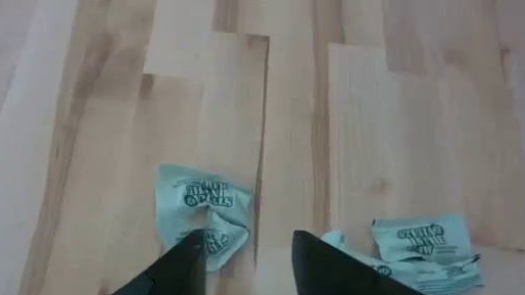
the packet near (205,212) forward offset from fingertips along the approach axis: 7.8 centimeters
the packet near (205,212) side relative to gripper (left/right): Left
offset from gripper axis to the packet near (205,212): Left: 1.9 centimeters, down: 2.4 centimeters
